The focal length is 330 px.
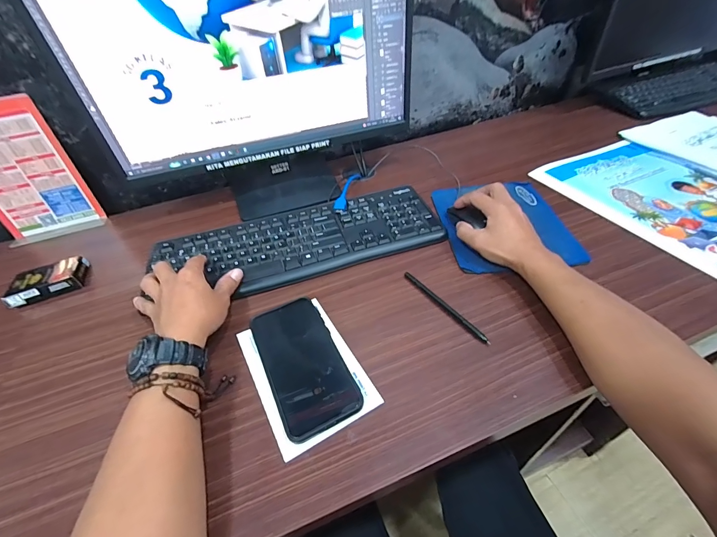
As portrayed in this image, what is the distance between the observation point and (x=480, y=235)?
44.0 centimetres

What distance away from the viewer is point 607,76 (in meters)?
0.818

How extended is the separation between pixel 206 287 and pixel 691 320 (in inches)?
24.16

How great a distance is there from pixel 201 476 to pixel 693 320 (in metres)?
0.597

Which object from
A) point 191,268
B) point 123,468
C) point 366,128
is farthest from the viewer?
point 366,128

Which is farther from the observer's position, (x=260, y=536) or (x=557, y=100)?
(x=557, y=100)

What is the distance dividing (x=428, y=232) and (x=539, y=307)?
0.181 metres

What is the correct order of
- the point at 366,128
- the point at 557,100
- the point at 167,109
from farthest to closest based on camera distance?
the point at 557,100 → the point at 366,128 → the point at 167,109

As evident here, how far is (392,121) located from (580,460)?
3.483 feet

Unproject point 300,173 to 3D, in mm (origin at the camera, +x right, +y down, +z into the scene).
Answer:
(-121, -196, 687)

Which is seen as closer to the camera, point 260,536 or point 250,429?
point 260,536

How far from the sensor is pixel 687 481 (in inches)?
10.18

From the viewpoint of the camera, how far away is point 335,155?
29.43 inches

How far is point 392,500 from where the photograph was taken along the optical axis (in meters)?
0.884

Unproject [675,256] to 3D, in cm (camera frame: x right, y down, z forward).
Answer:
(42.6, -1.6, 45.1)

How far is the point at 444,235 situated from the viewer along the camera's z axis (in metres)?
0.500

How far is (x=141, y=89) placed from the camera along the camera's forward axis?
46.5cm

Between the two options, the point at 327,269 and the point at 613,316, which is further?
the point at 327,269

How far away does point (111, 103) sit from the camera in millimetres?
466

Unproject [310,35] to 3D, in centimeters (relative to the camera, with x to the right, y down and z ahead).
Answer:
(-7.1, -34.4, 49.3)

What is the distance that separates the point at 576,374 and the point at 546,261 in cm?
12.9

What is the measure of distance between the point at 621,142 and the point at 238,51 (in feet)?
2.407

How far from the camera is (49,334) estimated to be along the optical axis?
0.441 metres
